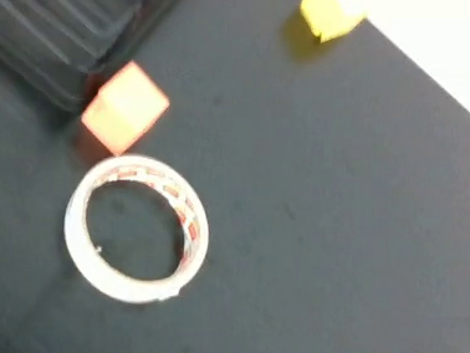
Input: Tell me if the tape roll near (139,169) would slide into a 20 cm opening without touching the sides. Answer in JSON.
Output: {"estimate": true}
Input: What is the distance between the camera and the tape roll near (139,169)? Report lengths in centimeters. A rough figure will do. Answer in JSON.
Output: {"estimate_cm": 50}
